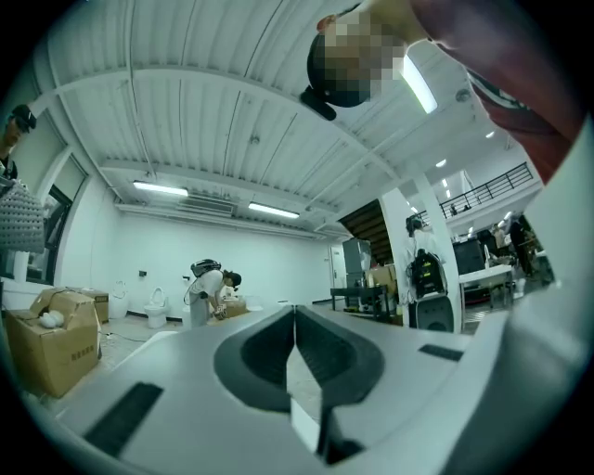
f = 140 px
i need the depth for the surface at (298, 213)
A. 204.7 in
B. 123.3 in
B

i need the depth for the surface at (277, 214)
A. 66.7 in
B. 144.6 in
B

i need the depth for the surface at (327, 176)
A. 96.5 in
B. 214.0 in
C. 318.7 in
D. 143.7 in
A

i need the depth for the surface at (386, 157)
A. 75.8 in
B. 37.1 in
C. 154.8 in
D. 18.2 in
A

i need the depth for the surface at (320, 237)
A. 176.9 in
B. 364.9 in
A

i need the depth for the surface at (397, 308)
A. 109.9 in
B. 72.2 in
B

